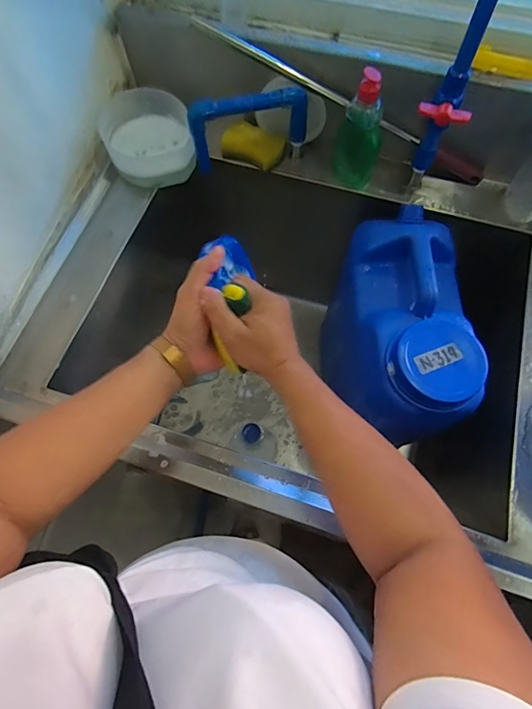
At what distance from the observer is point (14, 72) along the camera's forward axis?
0.473 metres

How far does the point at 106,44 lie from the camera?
63.1 cm

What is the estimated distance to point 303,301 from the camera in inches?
37.96

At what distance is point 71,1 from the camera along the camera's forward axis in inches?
21.18

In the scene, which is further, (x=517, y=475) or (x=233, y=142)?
(x=233, y=142)

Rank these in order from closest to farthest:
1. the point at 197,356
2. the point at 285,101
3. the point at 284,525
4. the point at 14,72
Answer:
1. the point at 197,356
2. the point at 14,72
3. the point at 285,101
4. the point at 284,525

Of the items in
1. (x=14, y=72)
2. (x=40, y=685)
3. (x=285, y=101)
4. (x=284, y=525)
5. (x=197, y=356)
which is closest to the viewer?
(x=40, y=685)

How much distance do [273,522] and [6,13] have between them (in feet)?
4.205

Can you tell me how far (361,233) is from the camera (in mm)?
626

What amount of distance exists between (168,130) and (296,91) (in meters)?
0.221

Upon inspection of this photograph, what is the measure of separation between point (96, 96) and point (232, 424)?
0.655 m

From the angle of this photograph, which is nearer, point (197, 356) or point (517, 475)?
point (197, 356)

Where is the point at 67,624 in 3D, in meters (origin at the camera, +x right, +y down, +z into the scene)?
(-0.104, 0.142, 0.212)

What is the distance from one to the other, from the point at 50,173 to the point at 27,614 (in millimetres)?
568

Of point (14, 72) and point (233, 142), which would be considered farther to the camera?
point (233, 142)

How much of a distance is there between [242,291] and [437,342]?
274mm

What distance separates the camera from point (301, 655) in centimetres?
19.6

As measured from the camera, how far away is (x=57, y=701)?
7.11 inches

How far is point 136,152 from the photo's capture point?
0.665 m

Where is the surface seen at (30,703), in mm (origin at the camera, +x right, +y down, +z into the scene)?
(-103, 152, 176)

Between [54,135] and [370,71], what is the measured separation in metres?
0.435

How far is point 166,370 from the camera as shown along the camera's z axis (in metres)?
0.410

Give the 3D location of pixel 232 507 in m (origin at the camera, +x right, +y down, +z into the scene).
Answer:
(-0.107, 0.489, 1.288)
